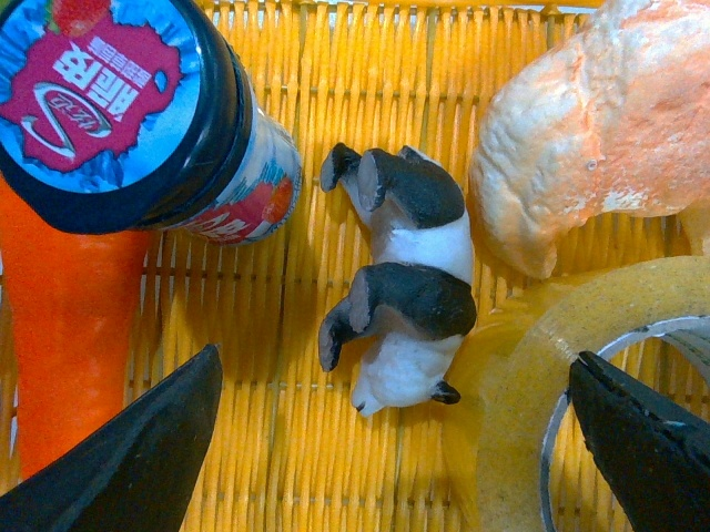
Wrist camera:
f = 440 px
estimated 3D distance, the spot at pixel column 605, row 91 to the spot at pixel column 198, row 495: 17 centimeters
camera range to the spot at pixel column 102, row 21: 8 centimeters
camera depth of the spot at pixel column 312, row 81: 16 centimeters
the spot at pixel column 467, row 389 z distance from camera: 13 centimeters
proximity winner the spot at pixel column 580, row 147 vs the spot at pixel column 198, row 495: the spot at pixel column 580, row 147
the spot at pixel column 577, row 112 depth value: 11 centimeters
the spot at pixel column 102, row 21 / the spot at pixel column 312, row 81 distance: 9 centimeters
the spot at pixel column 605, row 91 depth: 11 centimeters
